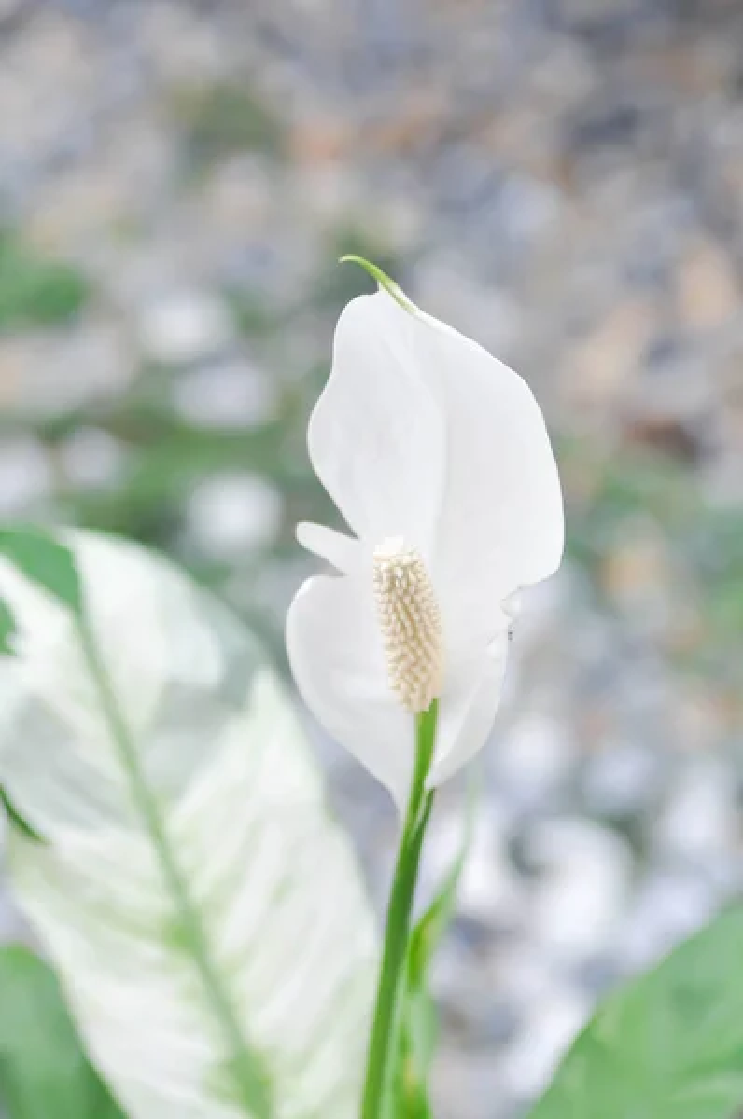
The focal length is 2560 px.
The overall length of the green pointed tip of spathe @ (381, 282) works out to 17 mm.
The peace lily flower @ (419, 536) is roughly 54 mm across.
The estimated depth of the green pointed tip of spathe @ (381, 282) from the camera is 505 mm.
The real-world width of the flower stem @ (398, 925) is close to 5 mm.
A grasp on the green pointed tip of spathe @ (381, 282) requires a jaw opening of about 3 mm.
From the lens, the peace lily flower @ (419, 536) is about 529 mm away.
